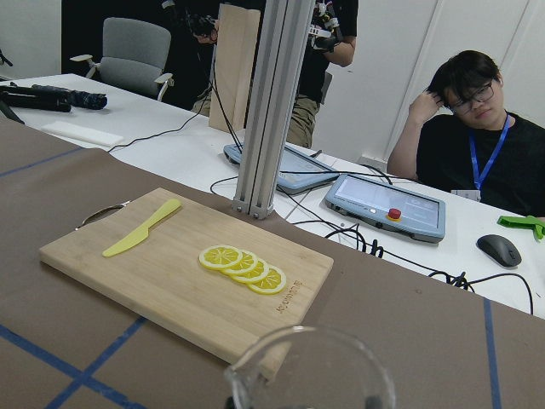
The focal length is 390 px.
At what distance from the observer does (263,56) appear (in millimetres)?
570

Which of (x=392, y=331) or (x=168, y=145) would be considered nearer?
(x=392, y=331)

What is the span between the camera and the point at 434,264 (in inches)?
33.98

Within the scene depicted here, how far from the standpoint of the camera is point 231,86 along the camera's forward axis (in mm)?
1307

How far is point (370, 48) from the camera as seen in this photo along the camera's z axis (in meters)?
2.305

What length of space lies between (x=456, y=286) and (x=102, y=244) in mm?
531

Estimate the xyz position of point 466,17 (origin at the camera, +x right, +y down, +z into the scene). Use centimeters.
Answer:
(101.9, -98.2, 207.6)

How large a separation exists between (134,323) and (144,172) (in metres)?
0.388

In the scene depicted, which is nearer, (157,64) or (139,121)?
(139,121)

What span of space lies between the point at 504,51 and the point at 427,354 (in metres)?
2.138

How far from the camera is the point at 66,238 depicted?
1.725 feet

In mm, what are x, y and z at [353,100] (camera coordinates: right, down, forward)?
(501, -643, 2457)

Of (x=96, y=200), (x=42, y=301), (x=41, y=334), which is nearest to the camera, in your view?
(x=41, y=334)

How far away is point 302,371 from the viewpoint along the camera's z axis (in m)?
0.422

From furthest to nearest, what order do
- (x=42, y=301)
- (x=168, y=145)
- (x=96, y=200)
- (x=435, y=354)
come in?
(x=168, y=145), (x=96, y=200), (x=435, y=354), (x=42, y=301)

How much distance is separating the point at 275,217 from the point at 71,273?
0.329m

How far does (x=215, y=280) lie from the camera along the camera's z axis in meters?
0.506

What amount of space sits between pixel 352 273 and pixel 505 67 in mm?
2049

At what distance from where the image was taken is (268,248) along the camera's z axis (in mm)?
588

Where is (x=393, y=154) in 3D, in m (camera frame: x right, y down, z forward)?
(0.434, -0.175, 1.421)

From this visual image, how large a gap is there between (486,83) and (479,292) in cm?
75.5

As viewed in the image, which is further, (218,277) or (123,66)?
(123,66)

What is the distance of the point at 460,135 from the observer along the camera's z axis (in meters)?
1.361
